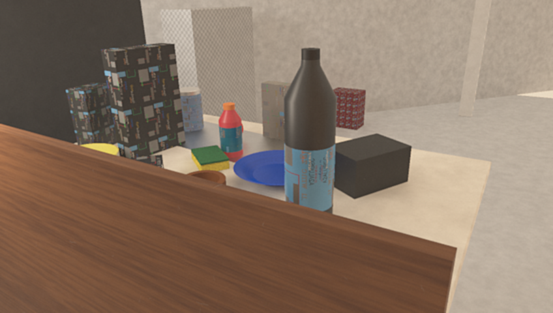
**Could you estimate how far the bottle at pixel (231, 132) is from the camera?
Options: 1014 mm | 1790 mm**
1014 mm

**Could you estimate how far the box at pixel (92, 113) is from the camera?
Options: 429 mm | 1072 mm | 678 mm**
1072 mm

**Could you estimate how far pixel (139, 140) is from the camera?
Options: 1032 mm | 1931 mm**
1032 mm

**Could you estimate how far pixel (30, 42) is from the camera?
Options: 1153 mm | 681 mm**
1153 mm

